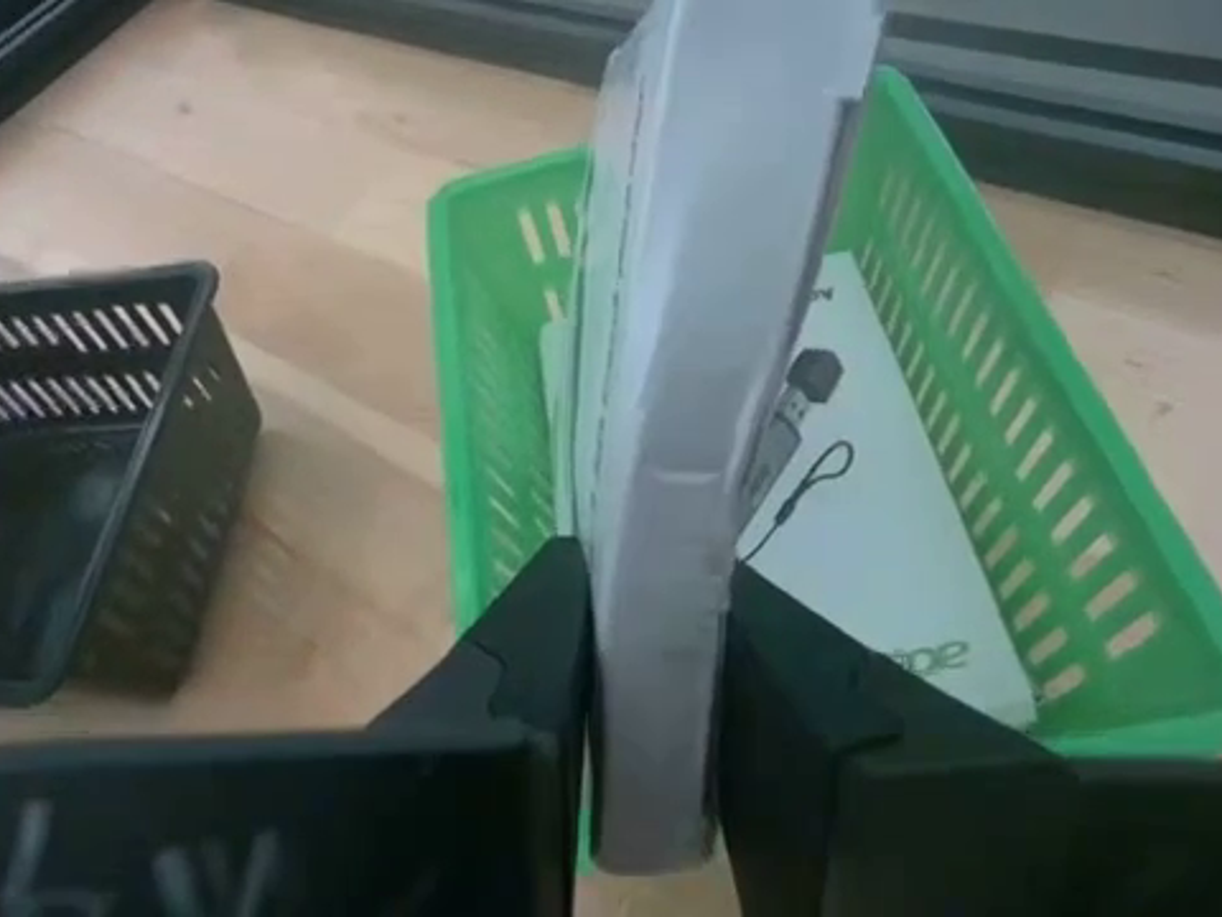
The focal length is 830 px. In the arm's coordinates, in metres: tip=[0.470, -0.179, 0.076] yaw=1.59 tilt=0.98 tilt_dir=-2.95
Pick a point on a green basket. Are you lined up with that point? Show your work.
Green basket: pixel (1141, 661)
Going straight down, the gripper lands at: (654, 598)
Gap right in the image ~ 0.069 m
Gap up in the image ~ 0.000 m
Image right, in the arm's axes = (cos(yaw), sin(yaw)) = (cos(1.59), sin(1.59)) = (-0.019, 1.000)
Image up, in the arm's axes = (-sin(yaw), cos(yaw)) = (-1.000, -0.019)
Move = gap right * image right + gap up * image up = 0.069 * (-0.019, 1.000) + 0.000 * (-1.000, -0.019) = (-0.001, 0.069) m
Goal = tip + move = (0.470, -0.179) + (-0.001, 0.069) = (0.469, -0.110) m
Length of the move = sqrt((-0.001)**2 + 0.069**2) = 0.069 m
Lined up (within 0.02 m)? 0.069 >= 0.02, so no
